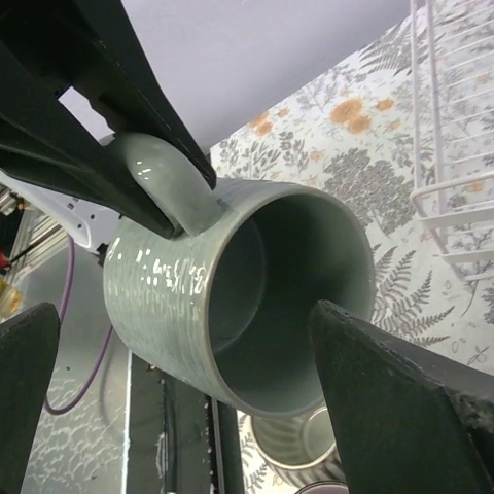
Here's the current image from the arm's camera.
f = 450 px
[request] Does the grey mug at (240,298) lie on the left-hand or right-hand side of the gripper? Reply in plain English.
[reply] Pretty sure it's right.
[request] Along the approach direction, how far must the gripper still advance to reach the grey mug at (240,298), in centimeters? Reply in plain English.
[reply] 5.2 cm.
